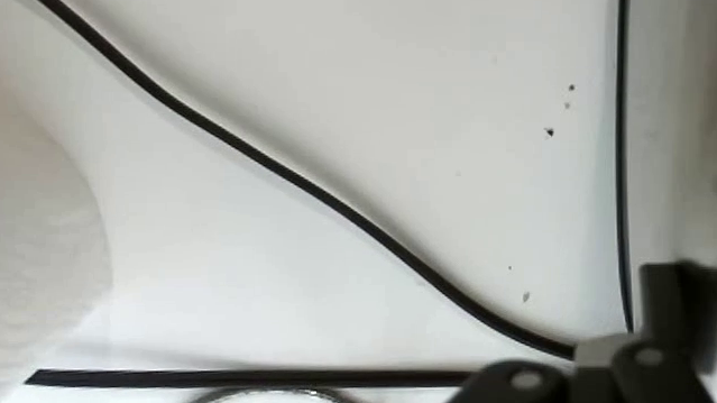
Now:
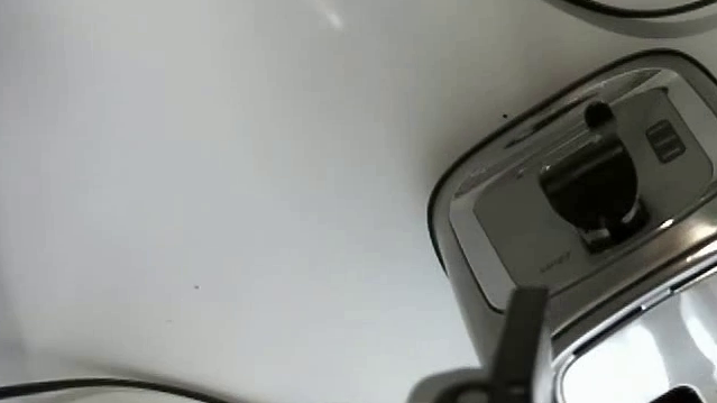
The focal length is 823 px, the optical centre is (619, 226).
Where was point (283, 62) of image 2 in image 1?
out of view
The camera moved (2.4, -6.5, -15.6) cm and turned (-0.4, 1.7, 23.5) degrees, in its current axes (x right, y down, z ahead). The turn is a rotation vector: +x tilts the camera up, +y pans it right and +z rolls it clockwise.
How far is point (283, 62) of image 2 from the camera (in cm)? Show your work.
Same point in image 1: out of view, so can't triangulate
Depth by eye ≈ 39.8 cm
